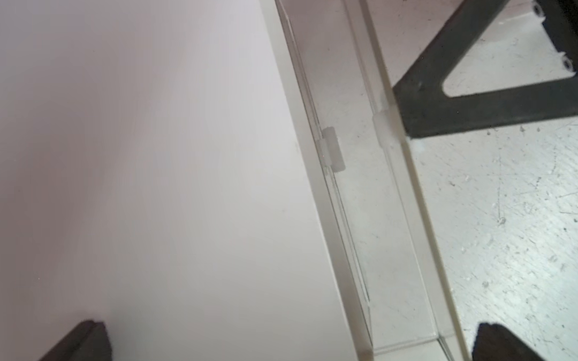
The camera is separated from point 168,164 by 105 millimeters.
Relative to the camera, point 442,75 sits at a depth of 95 millimeters.
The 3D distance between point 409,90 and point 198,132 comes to 61 millimeters.
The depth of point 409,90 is 98 millimeters.
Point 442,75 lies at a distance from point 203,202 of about 75 millimeters.
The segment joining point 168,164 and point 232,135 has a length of 20 millimeters.
